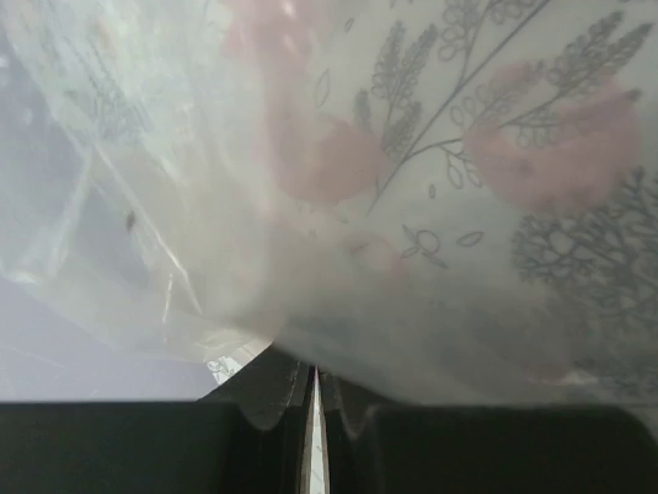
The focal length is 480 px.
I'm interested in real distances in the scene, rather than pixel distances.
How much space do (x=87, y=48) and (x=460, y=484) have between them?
221 millimetres

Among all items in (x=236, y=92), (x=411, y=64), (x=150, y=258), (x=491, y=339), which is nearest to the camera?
(x=411, y=64)

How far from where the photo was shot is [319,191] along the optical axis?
0.418 ft

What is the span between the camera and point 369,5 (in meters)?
0.09

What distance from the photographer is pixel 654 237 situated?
2.73 inches

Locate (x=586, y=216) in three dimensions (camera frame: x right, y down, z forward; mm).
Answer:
(40, -5, 75)

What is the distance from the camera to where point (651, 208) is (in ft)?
0.22

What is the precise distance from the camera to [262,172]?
144 millimetres

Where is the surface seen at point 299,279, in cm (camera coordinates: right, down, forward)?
(-0.9, 1.0, 15.3)

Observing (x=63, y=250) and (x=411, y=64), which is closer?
(x=411, y=64)

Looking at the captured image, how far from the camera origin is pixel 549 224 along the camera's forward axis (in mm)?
81

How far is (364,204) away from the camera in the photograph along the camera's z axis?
0.12m

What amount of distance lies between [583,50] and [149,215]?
0.20 m

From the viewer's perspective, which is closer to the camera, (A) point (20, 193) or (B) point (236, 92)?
(B) point (236, 92)

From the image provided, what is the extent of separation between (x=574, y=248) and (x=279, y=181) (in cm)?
8.3

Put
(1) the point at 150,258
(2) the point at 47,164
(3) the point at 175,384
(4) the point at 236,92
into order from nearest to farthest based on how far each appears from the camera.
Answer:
1. (4) the point at 236,92
2. (1) the point at 150,258
3. (2) the point at 47,164
4. (3) the point at 175,384

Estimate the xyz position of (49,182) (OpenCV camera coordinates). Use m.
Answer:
(-0.156, -0.036, 0.266)

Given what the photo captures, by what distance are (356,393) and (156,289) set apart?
19.0 cm

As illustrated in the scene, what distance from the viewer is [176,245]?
22.1cm

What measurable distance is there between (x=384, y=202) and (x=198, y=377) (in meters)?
0.25

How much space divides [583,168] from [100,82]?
19.7 centimetres

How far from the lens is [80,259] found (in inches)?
10.60
